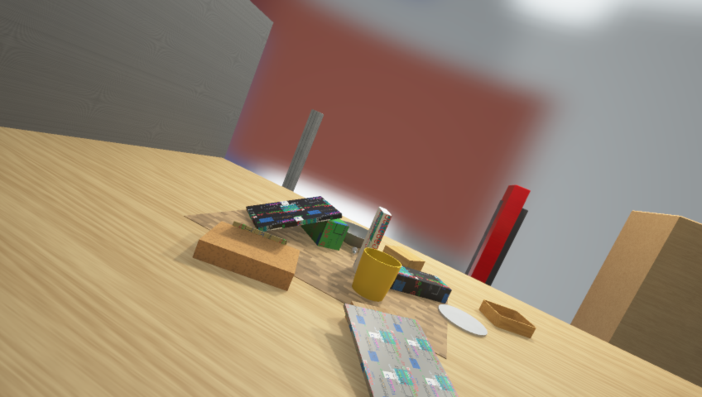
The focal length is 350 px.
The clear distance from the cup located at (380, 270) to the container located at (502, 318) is 27 centimeters.
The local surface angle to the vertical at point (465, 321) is 90 degrees.
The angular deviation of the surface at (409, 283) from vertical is 1 degree.
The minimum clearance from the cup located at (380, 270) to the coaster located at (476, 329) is 12 centimeters.
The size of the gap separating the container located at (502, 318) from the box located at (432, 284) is 10 centimeters.
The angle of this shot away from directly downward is 82 degrees.
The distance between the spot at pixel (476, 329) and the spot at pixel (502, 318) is 11 centimeters.
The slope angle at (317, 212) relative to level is 24 degrees.
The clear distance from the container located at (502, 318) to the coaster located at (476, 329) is 5 centimeters.
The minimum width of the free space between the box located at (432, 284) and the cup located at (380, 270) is 4 centimeters.
